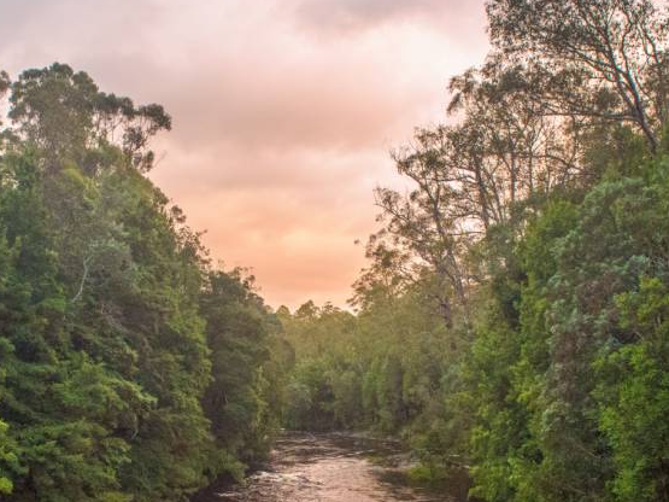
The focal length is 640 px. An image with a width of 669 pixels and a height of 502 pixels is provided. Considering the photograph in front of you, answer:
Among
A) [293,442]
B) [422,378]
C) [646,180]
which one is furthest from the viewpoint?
[293,442]

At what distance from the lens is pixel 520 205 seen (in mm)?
28322

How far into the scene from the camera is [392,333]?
7159 cm

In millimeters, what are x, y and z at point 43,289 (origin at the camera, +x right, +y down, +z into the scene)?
(-11491, 1486, 23635)

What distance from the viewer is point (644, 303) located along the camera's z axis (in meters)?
13.6

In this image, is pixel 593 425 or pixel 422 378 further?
pixel 422 378

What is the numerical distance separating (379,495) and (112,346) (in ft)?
48.0

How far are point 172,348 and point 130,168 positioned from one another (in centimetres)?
1892

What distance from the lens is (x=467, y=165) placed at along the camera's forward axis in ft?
113

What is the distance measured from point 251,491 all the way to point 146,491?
26.5 feet

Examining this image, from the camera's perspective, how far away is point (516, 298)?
26.3m

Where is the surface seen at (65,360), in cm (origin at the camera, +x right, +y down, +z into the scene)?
(-1037, 421, 2309)

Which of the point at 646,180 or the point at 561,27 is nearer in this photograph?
the point at 646,180

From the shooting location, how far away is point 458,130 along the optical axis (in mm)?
33476

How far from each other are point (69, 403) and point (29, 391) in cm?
161

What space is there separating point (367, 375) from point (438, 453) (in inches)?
1431

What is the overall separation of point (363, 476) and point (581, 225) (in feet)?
78.8

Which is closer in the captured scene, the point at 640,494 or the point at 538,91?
the point at 640,494

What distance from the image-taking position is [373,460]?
45025mm

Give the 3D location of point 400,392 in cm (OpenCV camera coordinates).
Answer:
(650, 1473, 6742)

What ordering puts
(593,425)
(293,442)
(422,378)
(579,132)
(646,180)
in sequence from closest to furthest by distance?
(593,425), (646,180), (579,132), (422,378), (293,442)

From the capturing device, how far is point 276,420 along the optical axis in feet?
178

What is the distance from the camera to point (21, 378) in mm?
20149
